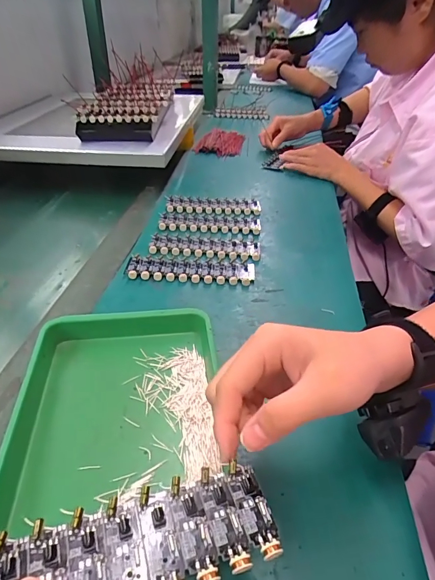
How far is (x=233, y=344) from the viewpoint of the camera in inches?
15.09

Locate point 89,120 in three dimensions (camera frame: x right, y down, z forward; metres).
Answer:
(-0.234, -0.311, 0.681)

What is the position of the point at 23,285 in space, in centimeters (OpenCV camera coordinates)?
(-25.3, -0.6, 48.3)

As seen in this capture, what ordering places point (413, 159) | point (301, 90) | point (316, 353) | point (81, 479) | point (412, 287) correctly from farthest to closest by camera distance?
point (301, 90) > point (412, 287) > point (413, 159) > point (81, 479) > point (316, 353)

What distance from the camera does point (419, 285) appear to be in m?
0.786

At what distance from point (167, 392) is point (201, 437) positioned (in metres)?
0.056

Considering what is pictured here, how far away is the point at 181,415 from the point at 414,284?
0.653 meters

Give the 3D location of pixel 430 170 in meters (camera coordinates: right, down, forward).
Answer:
(0.318, -0.179, 0.556)

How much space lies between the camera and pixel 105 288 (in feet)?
1.491

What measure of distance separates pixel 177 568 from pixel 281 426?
79 millimetres

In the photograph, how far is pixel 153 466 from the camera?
0.911 feet

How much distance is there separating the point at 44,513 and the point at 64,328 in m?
0.165

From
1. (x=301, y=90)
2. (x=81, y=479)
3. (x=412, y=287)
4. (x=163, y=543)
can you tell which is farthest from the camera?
(x=301, y=90)

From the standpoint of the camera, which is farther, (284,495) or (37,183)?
(37,183)

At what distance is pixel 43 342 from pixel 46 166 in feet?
1.477

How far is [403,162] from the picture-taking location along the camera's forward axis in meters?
0.601

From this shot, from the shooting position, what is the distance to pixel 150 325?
383mm

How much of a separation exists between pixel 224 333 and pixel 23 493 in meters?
0.219

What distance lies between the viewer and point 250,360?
21.0 cm

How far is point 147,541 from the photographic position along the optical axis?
17.0cm

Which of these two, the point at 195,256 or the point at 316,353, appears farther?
the point at 195,256

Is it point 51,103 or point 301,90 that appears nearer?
point 51,103

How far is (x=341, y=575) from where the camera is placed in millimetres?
233
